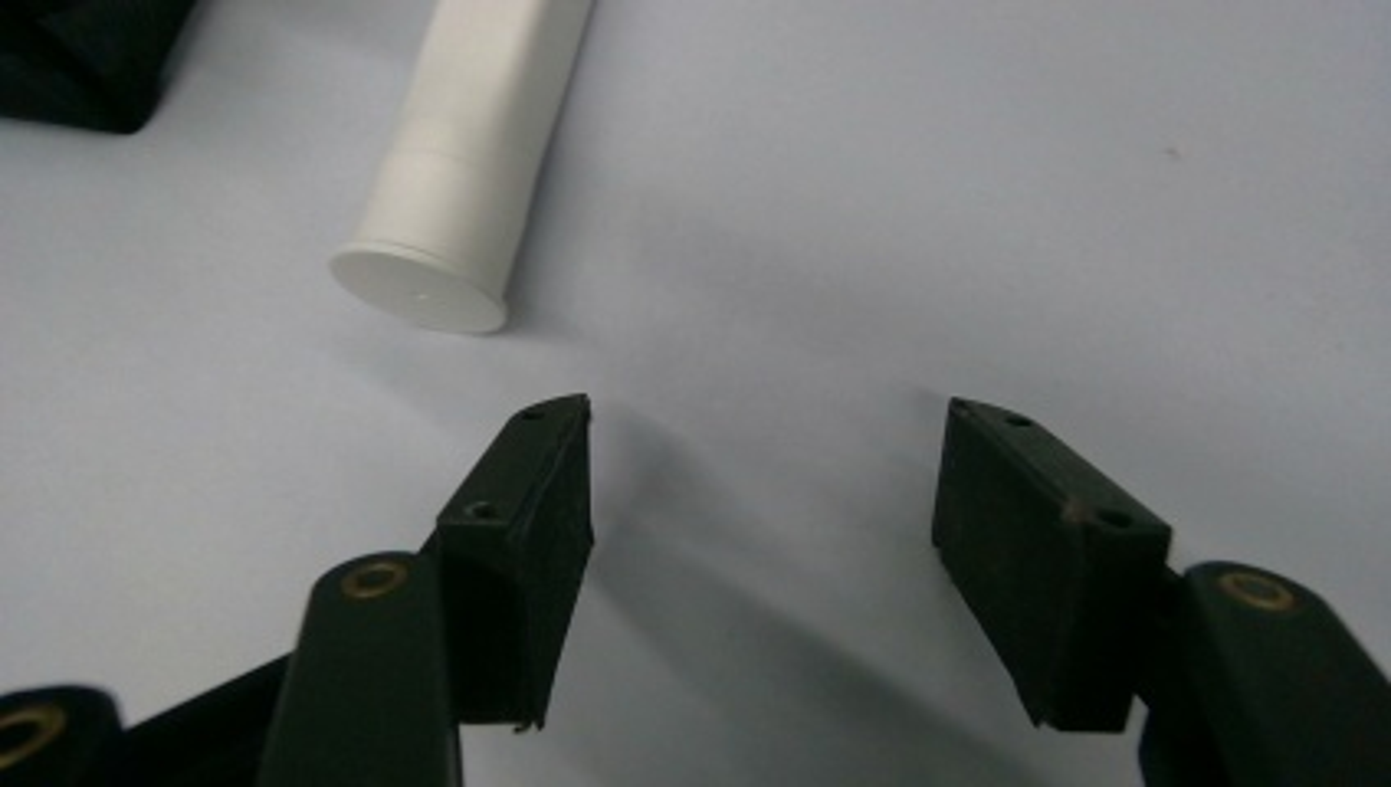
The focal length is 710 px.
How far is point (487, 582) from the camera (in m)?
0.066
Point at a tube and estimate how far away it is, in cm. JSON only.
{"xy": [477, 152], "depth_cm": 10.9}
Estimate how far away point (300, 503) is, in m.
0.118
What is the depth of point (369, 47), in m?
0.143
